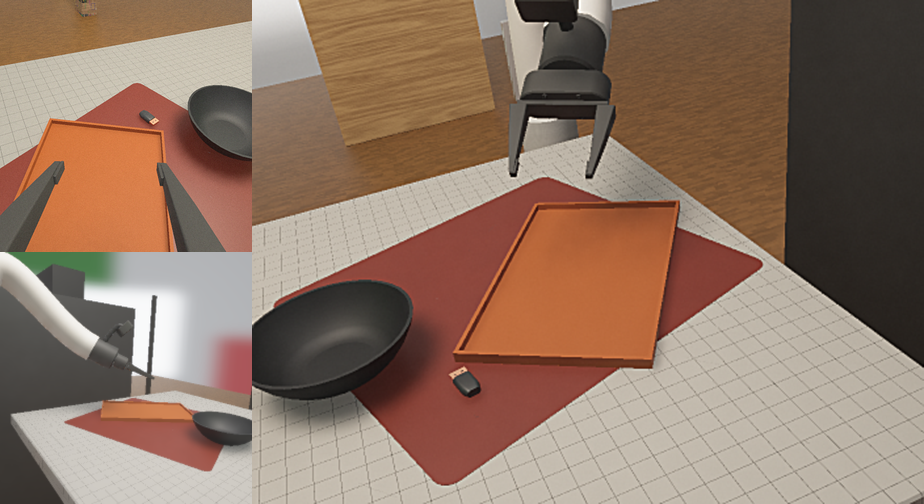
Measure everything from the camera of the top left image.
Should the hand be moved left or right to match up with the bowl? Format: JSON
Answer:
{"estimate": "right"}
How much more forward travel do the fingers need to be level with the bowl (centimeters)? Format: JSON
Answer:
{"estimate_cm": 19.7}
